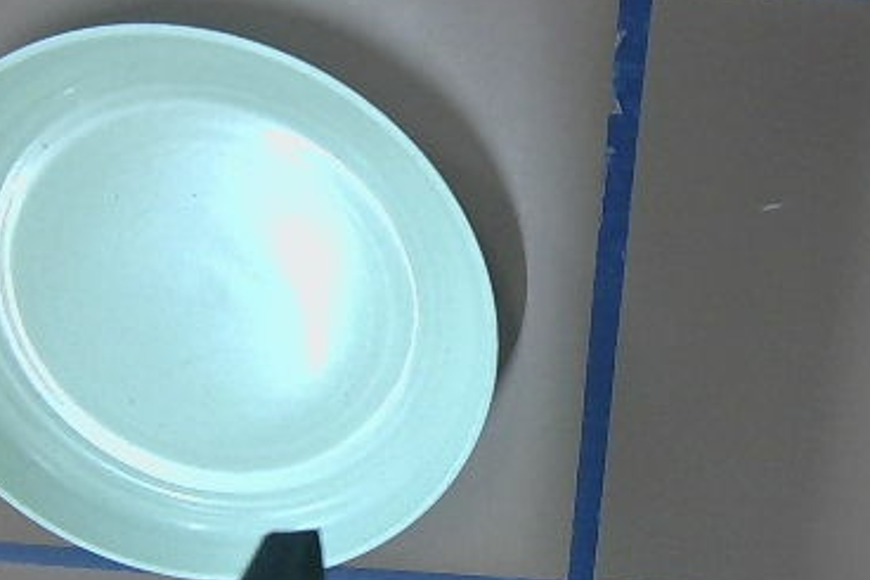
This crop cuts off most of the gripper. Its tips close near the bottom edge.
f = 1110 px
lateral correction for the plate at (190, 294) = 14.5 cm left
